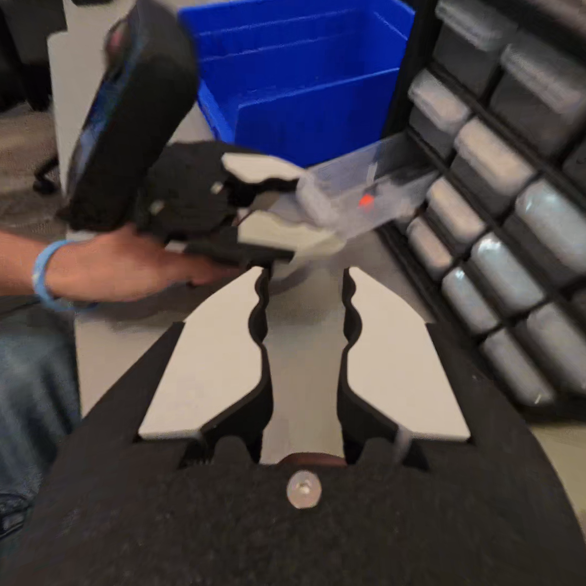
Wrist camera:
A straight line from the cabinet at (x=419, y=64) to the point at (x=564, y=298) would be 18.8 centimetres long.
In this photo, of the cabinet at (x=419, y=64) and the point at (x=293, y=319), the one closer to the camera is the cabinet at (x=419, y=64).
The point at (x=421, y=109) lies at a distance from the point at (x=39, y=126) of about 200.5 centimetres.
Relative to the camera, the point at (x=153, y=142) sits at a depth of 13.3 centimetres.
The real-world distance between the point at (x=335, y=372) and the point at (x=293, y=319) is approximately 6.5 centimetres.
